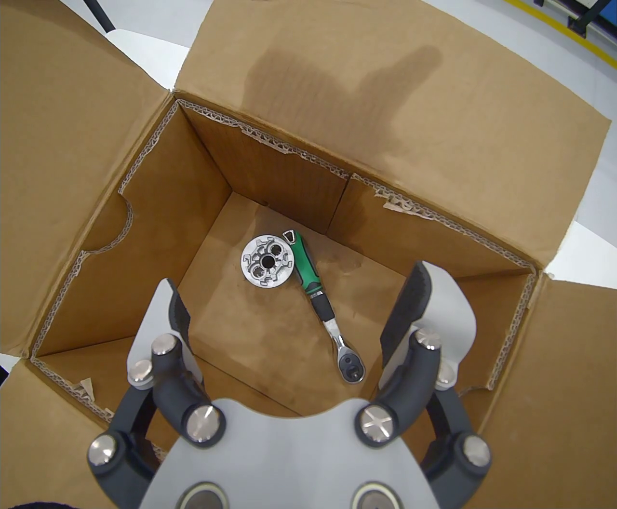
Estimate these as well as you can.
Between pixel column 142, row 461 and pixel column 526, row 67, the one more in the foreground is pixel column 142, row 461.
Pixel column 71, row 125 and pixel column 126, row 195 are 6 centimetres apart.
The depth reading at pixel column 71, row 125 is 15 centimetres.
